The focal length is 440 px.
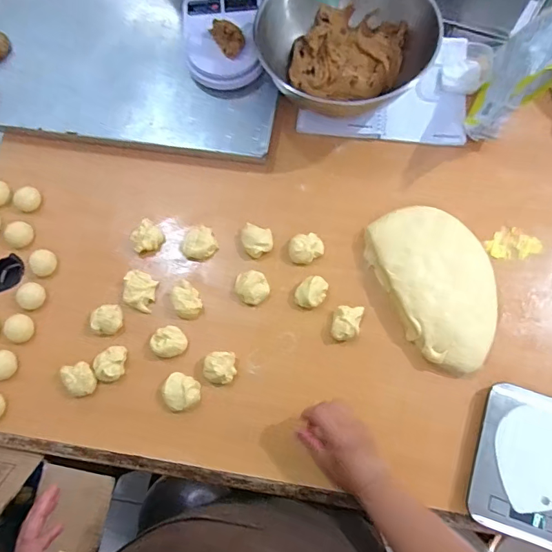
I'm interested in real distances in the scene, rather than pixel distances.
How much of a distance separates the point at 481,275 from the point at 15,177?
0.697 meters

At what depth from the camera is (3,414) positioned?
568 millimetres

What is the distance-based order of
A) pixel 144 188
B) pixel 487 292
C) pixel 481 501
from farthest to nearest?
pixel 144 188
pixel 487 292
pixel 481 501

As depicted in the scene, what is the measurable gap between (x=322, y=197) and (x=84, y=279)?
38.0cm

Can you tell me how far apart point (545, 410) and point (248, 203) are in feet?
1.574

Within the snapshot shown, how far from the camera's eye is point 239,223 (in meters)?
0.658

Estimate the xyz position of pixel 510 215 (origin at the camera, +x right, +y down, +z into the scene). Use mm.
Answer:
(341, -86, 654)

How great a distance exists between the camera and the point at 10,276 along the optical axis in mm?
651

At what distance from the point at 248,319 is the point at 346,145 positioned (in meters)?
0.320

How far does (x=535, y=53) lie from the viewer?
0.597m

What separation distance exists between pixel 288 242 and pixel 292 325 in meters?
0.124

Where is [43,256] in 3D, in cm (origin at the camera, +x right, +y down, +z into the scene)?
(-34.0, -2.7, 62.7)

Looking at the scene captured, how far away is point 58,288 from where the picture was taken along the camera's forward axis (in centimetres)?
63.1

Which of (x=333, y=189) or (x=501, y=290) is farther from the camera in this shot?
(x=333, y=189)

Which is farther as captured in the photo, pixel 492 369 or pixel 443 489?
pixel 492 369

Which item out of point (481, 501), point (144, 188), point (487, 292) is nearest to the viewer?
point (481, 501)

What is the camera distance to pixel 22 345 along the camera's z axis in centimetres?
59.9

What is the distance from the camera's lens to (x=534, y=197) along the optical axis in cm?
66.4

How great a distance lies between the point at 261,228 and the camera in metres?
0.649

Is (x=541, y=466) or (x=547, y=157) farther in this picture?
(x=547, y=157)

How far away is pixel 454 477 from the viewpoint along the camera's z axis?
0.530m

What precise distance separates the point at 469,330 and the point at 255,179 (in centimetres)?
37.6

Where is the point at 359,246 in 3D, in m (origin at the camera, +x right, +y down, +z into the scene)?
(0.122, -0.042, 0.650)
